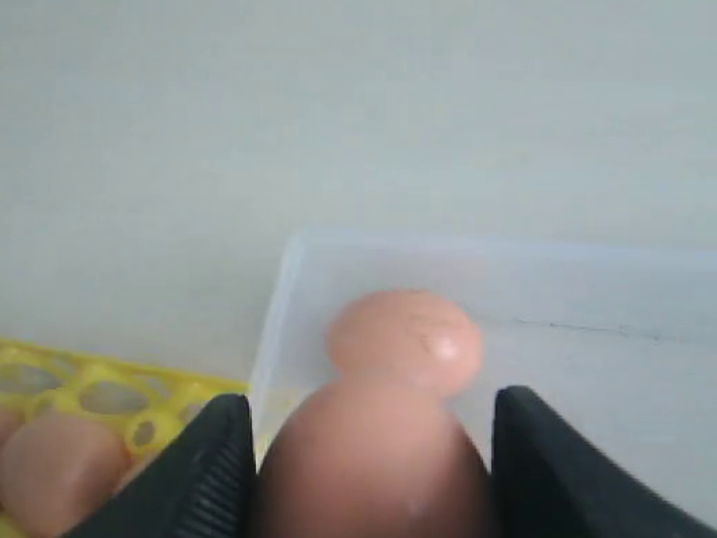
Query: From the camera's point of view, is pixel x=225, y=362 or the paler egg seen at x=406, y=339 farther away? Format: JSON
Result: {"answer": "pixel x=225, y=362"}
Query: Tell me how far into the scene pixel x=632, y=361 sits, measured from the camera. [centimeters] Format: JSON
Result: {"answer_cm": 23.6}
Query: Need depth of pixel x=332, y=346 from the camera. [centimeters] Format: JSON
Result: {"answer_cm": 24.0}
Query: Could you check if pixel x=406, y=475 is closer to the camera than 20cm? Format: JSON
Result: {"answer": true}
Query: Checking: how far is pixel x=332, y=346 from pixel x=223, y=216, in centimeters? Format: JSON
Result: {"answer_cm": 11.2}
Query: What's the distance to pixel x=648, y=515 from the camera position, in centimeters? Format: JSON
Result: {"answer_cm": 7.7}
